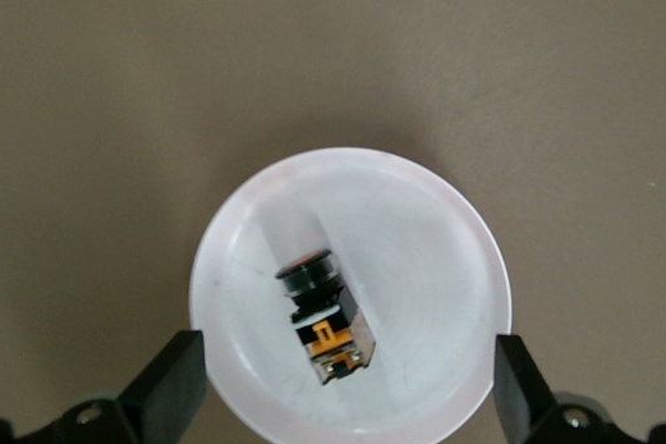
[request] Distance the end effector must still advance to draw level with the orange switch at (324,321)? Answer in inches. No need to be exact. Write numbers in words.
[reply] Four inches.
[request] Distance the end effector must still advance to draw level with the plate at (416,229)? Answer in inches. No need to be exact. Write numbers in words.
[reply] Five inches.
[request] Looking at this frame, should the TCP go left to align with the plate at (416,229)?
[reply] No.
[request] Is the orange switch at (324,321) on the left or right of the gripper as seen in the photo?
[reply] Left.
